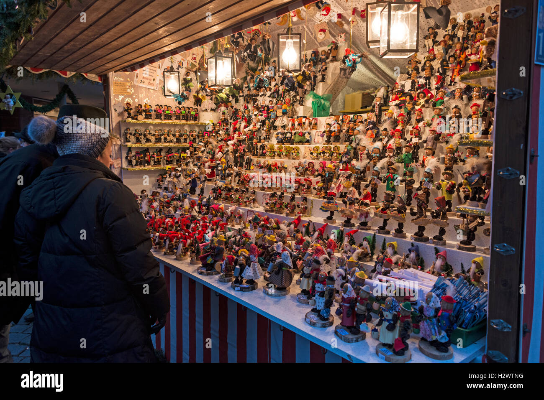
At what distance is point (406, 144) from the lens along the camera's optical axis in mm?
4125

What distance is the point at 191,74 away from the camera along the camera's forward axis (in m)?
9.52

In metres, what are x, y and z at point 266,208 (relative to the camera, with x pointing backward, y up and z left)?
(-4.77, -0.11, 0.07)

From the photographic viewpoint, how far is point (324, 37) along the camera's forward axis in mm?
7414

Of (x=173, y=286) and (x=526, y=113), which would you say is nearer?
(x=526, y=113)

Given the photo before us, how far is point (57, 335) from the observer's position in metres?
1.67

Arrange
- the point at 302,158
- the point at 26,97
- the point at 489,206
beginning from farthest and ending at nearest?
the point at 26,97 > the point at 302,158 > the point at 489,206

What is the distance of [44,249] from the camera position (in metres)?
1.71

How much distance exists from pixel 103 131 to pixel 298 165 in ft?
12.5

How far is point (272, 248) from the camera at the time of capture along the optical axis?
288 centimetres

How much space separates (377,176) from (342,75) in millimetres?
3629

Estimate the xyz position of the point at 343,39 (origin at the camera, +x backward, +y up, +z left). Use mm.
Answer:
(-6945, 3059, -1355)

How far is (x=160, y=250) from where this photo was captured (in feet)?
12.4

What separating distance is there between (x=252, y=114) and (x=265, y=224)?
4.82 metres

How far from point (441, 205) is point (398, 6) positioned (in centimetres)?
194

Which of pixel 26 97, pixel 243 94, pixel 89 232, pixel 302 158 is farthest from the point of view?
pixel 26 97

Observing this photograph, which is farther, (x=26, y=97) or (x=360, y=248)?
(x=26, y=97)

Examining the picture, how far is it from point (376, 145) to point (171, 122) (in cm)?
607

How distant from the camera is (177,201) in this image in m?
5.86

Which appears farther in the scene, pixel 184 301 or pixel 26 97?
pixel 26 97

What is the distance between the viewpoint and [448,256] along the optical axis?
302cm

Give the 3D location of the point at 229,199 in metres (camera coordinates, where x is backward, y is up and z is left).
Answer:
(-5.50, 0.01, 0.64)

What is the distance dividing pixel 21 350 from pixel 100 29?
137 inches
